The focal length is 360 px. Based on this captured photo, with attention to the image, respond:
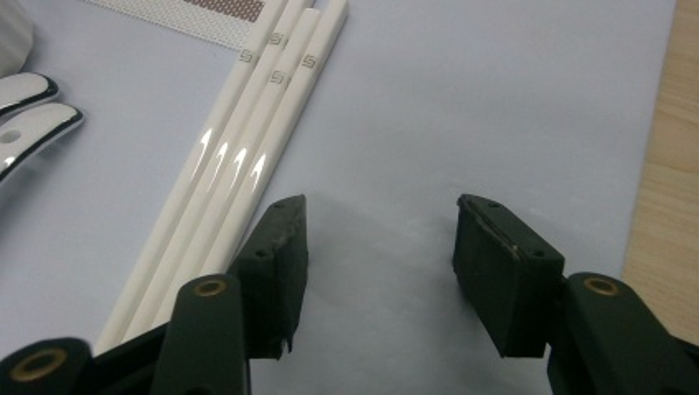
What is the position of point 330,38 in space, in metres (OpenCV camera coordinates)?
(-0.007, -0.059, 0.134)

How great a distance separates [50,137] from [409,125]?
120 mm

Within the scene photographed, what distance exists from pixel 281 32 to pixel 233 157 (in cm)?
5.2

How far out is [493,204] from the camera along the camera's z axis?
0.086 metres

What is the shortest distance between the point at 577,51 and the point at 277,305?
0.463 feet

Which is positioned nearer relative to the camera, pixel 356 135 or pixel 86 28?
pixel 356 135

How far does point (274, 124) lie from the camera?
121 mm

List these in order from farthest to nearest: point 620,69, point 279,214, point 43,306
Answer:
point 620,69 > point 43,306 > point 279,214

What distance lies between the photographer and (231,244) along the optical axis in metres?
0.109

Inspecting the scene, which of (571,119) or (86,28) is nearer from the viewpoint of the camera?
(571,119)

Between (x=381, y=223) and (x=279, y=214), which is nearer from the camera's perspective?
(x=279, y=214)

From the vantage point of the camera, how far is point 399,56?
0.135 meters

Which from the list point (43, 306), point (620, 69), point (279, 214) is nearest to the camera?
point (279, 214)

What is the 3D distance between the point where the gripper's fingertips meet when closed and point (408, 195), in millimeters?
13

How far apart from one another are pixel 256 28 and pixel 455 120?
82mm

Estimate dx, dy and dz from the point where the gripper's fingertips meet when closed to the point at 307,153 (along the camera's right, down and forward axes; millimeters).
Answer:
(-23, -21, 9)

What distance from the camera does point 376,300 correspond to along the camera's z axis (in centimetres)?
10.5

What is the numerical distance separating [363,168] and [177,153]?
6.5cm

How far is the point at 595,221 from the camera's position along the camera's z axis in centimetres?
11.1

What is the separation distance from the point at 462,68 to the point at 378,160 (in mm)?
49

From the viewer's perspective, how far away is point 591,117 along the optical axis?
124 mm

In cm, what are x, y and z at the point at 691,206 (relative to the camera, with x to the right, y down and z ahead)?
(12.3, 0.3, 12.8)

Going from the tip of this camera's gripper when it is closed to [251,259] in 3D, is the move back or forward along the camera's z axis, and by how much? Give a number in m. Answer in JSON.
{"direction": "back", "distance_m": 0.046}

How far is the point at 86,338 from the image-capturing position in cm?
10.3

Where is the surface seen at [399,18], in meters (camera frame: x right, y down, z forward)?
(0.020, -0.071, 0.141)

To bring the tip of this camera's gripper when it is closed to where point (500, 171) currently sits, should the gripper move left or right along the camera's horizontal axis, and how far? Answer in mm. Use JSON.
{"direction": "right", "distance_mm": 41}

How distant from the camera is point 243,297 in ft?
0.220
